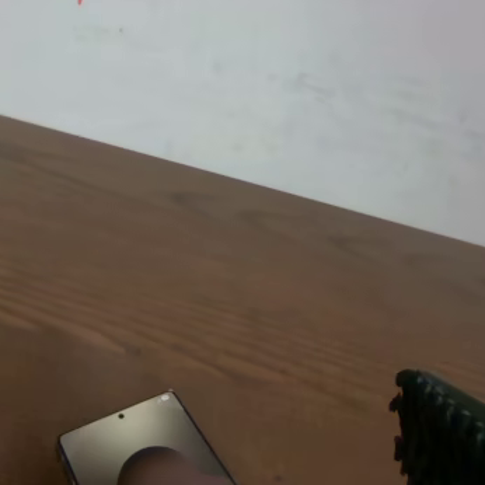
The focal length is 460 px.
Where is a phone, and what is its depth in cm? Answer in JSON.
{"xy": [142, 447], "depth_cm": 25.0}
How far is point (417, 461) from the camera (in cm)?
8.8
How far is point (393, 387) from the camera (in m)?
0.357
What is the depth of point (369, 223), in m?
0.616
